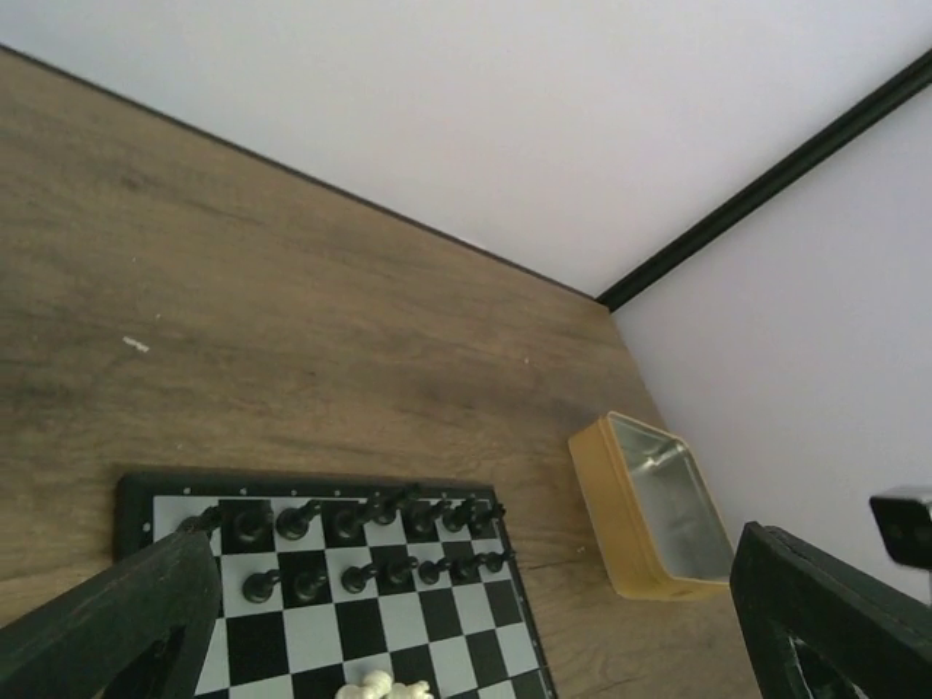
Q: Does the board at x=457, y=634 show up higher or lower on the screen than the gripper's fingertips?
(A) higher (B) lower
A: B
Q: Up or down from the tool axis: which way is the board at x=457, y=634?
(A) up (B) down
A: B
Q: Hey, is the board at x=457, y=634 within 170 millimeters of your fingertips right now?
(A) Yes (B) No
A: B
